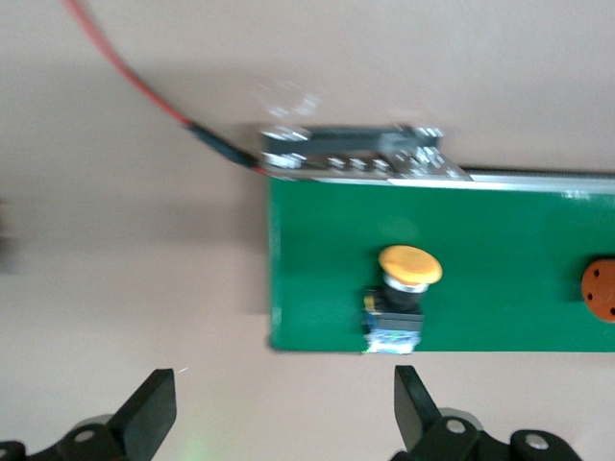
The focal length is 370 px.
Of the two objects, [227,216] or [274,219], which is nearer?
[274,219]

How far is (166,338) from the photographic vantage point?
0.388m

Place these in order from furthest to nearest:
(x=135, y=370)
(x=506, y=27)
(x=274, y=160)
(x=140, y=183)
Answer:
(x=135, y=370) → (x=140, y=183) → (x=506, y=27) → (x=274, y=160)

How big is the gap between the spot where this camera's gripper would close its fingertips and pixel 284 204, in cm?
11.7

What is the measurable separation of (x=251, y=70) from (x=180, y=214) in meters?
0.134

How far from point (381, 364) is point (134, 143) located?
33.5 centimetres

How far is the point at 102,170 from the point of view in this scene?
300 millimetres

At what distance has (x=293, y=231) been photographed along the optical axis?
257 millimetres

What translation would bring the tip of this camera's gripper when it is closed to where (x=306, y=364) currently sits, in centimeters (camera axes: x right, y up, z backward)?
(0.5, -8.3, -25.1)

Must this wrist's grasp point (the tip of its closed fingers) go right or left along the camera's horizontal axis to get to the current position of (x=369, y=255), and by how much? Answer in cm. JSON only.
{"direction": "right", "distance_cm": 5.2}

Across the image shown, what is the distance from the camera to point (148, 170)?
30.1 cm

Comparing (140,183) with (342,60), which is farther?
(140,183)

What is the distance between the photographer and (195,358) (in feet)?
1.324

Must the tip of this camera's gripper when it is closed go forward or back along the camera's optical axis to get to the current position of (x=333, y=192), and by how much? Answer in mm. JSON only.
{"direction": "forward", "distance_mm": 78}

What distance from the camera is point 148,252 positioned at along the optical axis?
1.107 ft

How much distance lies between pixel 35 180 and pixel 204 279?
0.160 m

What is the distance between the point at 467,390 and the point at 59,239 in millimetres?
469

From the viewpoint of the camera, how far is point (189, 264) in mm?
346

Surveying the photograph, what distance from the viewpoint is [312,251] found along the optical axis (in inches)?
10.38

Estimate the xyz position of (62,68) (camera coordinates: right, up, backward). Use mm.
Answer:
(-176, 118, -263)

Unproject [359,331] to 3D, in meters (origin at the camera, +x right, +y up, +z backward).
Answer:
(0.039, -0.078, -0.297)

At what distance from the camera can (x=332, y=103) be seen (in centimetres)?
28.2

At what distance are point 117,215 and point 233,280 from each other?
0.116 meters

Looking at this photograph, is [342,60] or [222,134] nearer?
[342,60]

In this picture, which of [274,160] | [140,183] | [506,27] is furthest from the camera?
[140,183]

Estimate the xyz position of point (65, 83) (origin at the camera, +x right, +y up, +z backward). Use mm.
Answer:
(-177, 110, -267)

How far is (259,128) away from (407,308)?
0.580 feet
